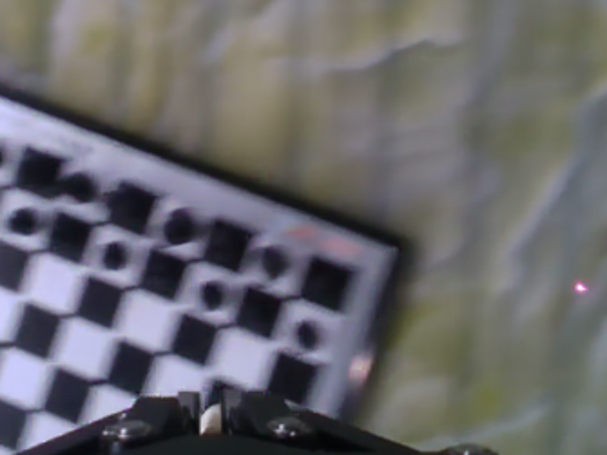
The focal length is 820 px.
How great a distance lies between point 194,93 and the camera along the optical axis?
1.187 ft

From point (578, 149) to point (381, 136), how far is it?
83 millimetres

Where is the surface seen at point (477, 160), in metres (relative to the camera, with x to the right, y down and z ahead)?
(0.075, -0.029, 0.364)

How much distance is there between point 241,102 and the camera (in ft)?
1.188

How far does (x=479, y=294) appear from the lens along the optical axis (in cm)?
37.0

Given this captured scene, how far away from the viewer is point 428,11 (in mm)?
357

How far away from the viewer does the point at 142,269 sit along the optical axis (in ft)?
1.161

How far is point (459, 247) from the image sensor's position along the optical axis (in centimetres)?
36.8

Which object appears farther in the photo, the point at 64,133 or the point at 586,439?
the point at 586,439

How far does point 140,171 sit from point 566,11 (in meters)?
0.194

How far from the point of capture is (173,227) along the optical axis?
350mm

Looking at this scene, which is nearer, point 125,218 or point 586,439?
point 125,218

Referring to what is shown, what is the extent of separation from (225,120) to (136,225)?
0.062 m

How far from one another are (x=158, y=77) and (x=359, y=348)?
14.9cm

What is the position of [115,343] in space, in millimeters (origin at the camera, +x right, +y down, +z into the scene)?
(-83, 51, 358)

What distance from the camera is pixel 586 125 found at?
0.362 meters

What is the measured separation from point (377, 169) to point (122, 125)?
117 mm

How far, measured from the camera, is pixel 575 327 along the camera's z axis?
0.371m

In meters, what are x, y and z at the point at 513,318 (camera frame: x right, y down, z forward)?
(0.091, 0.039, 0.371)

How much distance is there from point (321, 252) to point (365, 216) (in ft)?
0.094
